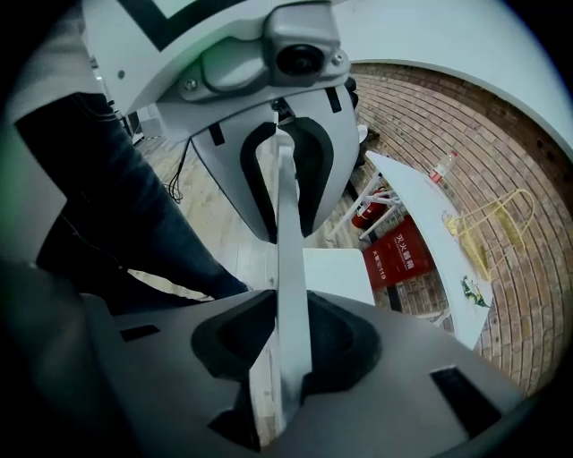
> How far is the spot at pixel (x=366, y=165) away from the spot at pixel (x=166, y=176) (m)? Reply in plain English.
I get 2.192 meters.
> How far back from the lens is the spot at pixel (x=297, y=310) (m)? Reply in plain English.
Maybe 0.074 meters.
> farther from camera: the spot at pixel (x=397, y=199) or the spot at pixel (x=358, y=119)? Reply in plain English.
The spot at pixel (x=358, y=119) sits farther back.
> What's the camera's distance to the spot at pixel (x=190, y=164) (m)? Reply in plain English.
1.356 meters from the camera.
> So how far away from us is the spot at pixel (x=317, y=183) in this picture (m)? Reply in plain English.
Its depth is about 0.097 meters.
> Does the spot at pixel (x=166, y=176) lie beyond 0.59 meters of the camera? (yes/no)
Yes
